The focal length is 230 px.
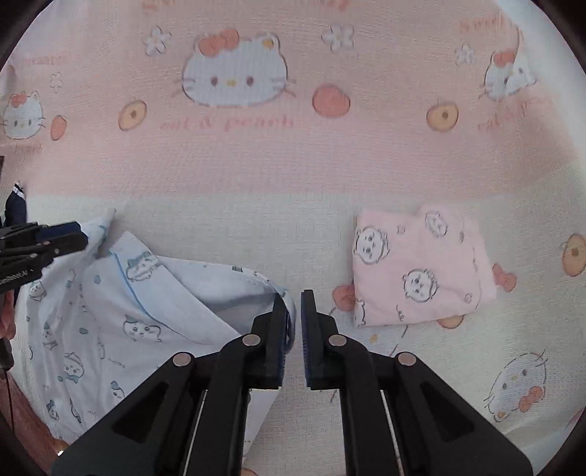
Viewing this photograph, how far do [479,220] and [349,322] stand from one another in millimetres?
219

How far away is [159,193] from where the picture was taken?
21.5 cm

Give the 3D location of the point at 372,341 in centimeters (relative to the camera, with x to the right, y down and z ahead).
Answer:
(7.2, 8.9, 18.1)

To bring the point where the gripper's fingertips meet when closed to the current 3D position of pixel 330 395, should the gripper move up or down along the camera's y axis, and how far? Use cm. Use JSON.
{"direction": "down", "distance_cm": 9.5}

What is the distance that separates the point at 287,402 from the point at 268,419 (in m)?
0.022

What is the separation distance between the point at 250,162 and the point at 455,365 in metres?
0.332

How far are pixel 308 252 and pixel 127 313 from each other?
17.4cm

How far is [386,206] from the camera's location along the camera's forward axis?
245 mm

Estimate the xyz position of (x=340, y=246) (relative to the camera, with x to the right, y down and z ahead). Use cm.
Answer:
(4.7, 0.3, 21.9)

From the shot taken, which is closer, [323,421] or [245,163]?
[323,421]

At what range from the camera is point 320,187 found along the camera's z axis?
244 millimetres

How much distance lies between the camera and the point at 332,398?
0.158 metres

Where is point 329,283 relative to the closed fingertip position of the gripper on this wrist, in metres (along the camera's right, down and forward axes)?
(0.033, 0.001, 0.072)

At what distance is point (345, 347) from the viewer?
0.223 feet

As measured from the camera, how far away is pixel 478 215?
222 millimetres

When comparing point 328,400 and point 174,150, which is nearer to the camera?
point 328,400

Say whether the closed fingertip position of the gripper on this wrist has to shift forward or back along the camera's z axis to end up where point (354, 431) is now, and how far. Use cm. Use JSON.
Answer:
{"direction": "back", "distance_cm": 9.4}

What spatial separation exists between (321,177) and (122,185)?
0.802 feet

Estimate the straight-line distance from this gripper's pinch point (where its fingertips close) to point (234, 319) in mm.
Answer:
56

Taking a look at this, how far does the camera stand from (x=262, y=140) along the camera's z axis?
10.38 inches

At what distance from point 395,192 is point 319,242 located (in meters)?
0.123

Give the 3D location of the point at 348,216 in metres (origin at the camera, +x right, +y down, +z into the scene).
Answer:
(0.059, -0.028, 0.234)

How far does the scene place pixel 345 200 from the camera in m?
0.242

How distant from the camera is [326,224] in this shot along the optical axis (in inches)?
8.86
